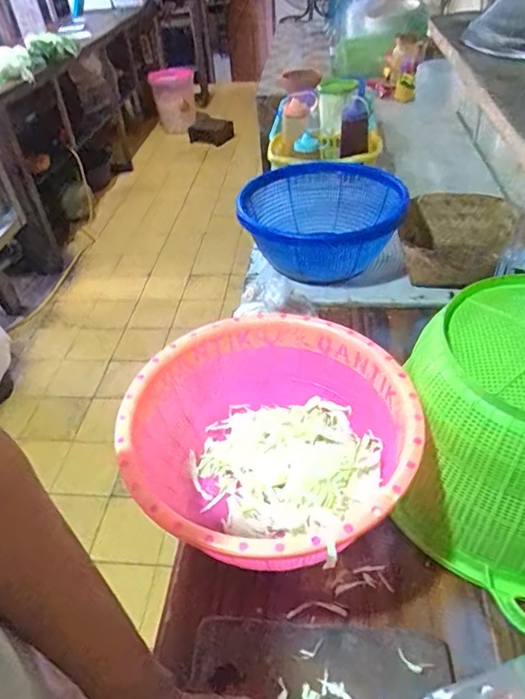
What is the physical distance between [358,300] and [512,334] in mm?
381

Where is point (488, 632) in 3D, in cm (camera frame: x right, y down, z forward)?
(22.6, 28.2, 49.1)

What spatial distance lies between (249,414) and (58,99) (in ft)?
8.115

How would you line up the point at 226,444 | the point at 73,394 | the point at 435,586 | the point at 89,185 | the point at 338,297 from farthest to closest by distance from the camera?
the point at 89,185, the point at 73,394, the point at 338,297, the point at 226,444, the point at 435,586

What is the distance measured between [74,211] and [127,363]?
1102 mm

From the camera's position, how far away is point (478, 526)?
499 mm

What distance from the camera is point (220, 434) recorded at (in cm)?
67.4

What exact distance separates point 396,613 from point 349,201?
74.1 centimetres

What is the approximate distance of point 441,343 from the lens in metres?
0.521

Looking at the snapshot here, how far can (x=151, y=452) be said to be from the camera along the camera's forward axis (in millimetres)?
588

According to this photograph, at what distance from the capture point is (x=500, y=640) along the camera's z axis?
48.4 cm

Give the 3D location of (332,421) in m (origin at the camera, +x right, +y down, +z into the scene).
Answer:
(0.093, 0.096, 0.651)

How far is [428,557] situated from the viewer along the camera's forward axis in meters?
0.543

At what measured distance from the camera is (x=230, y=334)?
0.633 meters

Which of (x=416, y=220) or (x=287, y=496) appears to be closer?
(x=287, y=496)

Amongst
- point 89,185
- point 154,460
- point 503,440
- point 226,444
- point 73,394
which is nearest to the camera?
point 503,440

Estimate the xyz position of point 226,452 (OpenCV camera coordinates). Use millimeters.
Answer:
(-47, 136, 652)

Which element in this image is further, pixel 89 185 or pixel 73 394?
pixel 89 185

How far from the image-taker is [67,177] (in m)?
2.492

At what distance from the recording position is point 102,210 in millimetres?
2523

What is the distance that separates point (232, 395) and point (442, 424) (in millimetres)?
295

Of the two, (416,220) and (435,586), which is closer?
(435,586)

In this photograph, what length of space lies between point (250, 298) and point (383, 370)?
12.84 inches
